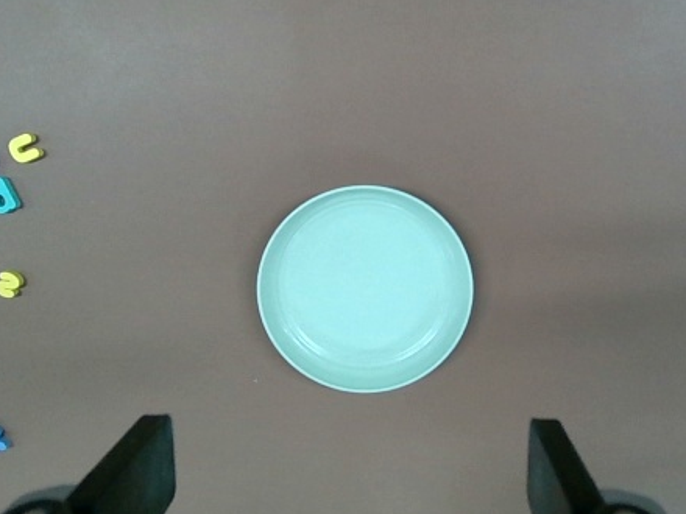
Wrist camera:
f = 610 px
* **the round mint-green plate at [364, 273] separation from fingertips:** 41.0 cm.
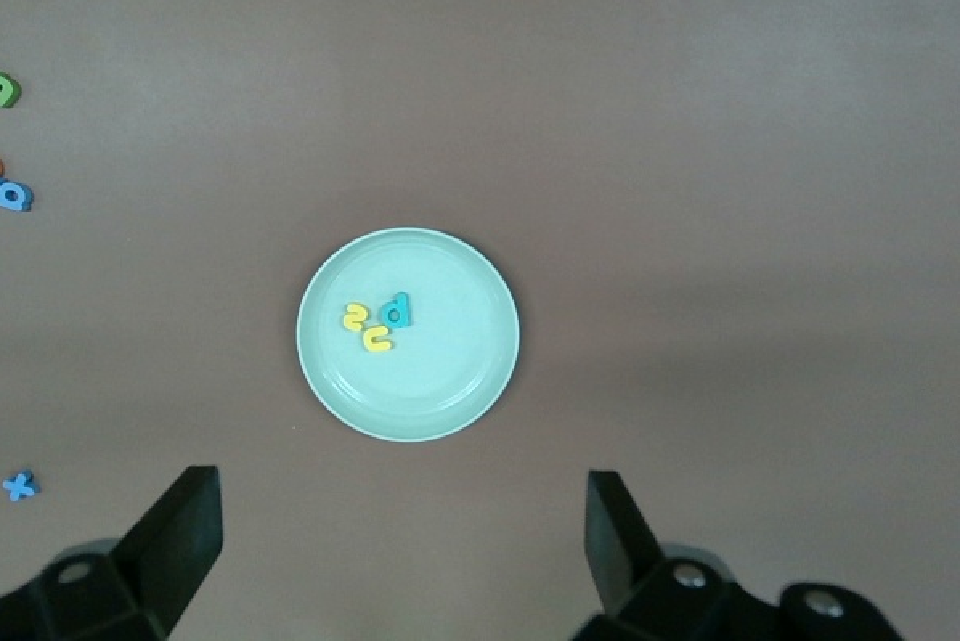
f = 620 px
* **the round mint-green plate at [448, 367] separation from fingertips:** 41.9 cm.
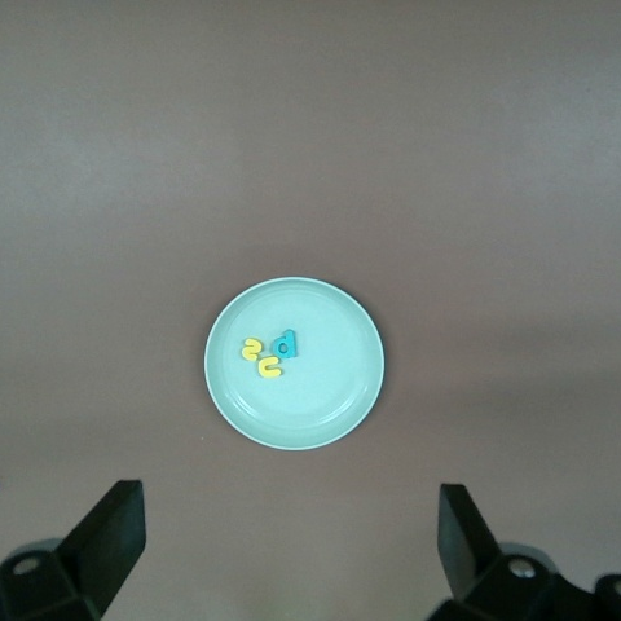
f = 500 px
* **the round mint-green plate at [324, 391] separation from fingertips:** 41.8 cm.
